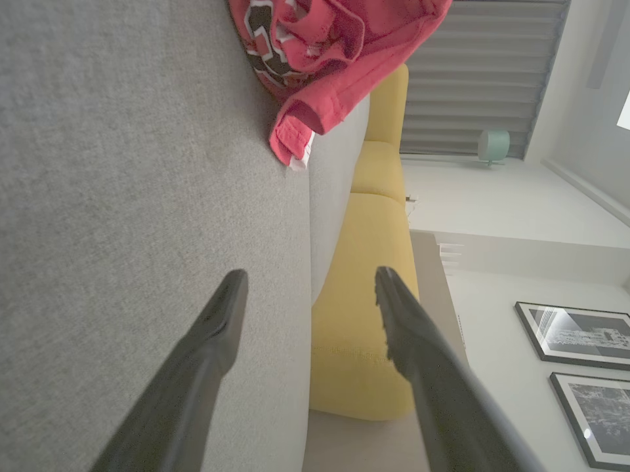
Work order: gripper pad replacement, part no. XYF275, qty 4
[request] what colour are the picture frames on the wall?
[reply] black
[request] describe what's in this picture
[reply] A sideways view past two gripper fingers of a grey upholstered surface with a crumpled red printed cloth on it, with yellow upholstered seating, window blinds and framed pictures in the background.
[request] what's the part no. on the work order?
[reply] XYF275
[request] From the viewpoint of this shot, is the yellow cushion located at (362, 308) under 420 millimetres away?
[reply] no
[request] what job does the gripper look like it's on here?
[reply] probably picking up a piece of clothing
